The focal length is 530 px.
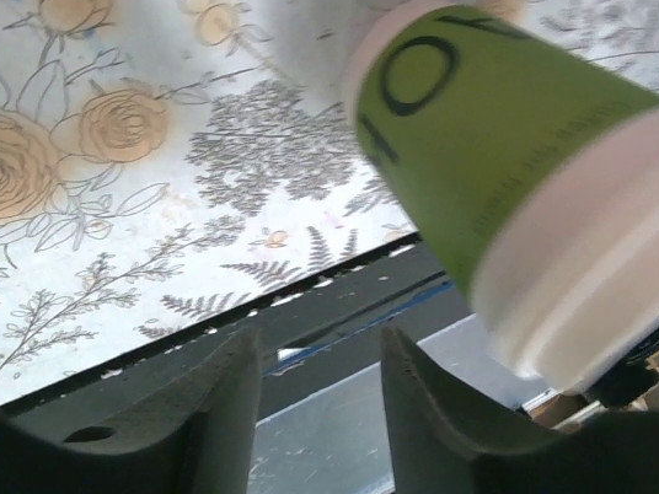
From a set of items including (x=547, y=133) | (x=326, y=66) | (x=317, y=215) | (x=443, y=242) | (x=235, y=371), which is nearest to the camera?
(x=235, y=371)

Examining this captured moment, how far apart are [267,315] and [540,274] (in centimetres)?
18.0

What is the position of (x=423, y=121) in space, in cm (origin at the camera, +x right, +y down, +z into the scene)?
(2.8, -3.7, 15.7)

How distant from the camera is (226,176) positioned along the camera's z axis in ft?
0.660

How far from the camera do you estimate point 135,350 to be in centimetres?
24.8

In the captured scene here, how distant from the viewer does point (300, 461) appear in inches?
17.95

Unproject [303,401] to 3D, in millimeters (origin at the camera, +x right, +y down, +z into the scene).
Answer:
(-19, 109, 370)

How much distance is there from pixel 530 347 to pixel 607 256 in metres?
0.032

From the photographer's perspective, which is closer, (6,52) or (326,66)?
(6,52)

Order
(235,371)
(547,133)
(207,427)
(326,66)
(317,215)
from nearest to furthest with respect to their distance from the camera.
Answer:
1. (207,427)
2. (235,371)
3. (547,133)
4. (326,66)
5. (317,215)

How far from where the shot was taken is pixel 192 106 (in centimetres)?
17.4

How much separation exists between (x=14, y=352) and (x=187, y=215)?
9.0 cm

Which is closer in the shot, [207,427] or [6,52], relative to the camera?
[207,427]

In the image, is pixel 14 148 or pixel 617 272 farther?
pixel 14 148

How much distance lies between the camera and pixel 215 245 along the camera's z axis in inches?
8.84

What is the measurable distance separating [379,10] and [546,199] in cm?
10.0

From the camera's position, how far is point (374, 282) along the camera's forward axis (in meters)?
0.309

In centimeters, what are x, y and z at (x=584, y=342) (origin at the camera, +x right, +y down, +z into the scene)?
(6.2, 2.3, 12.7)

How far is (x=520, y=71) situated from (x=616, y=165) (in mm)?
43

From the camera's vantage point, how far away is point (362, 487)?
2.078 ft

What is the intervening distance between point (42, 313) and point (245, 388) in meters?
0.131

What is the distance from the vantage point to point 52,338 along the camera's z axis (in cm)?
21.4

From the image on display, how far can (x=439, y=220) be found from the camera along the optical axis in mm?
150
